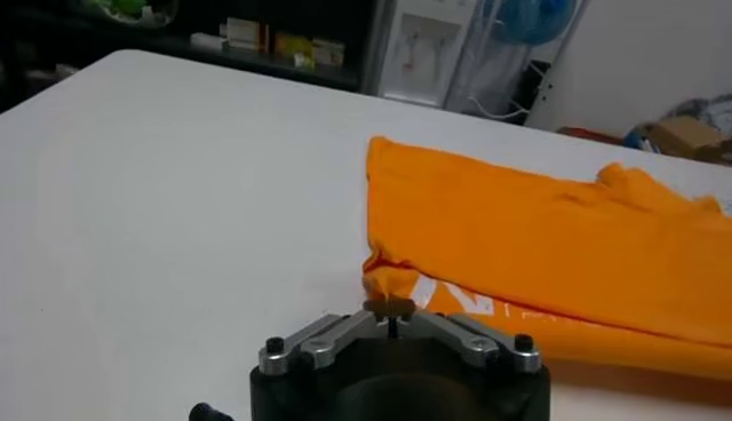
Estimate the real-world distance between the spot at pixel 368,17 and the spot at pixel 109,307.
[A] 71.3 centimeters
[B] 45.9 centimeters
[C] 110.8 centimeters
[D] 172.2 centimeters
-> D
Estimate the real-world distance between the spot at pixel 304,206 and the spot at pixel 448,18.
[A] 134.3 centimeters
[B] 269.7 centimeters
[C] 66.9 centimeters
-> A
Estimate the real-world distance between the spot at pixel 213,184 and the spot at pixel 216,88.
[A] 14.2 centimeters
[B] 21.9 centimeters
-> B
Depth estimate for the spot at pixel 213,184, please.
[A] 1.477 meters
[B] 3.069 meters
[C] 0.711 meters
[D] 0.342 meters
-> D
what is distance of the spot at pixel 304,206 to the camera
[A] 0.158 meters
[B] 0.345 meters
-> B
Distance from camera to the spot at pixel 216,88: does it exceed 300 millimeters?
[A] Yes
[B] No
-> A
